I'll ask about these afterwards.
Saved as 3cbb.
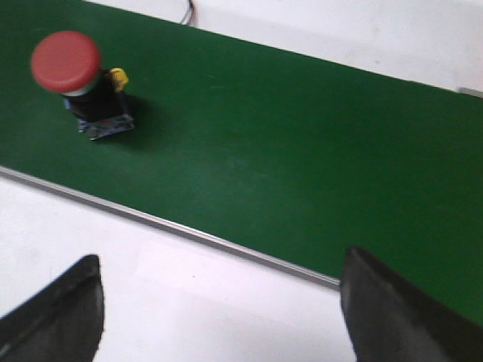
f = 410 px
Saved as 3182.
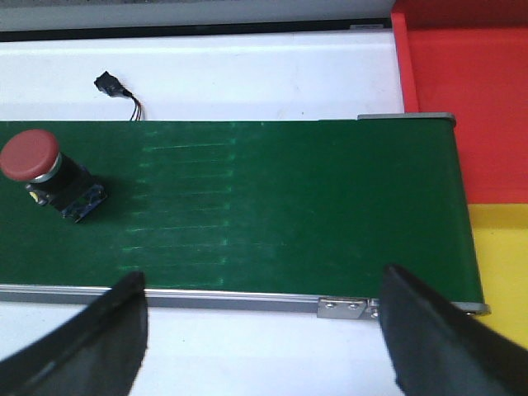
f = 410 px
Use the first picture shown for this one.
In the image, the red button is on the left.
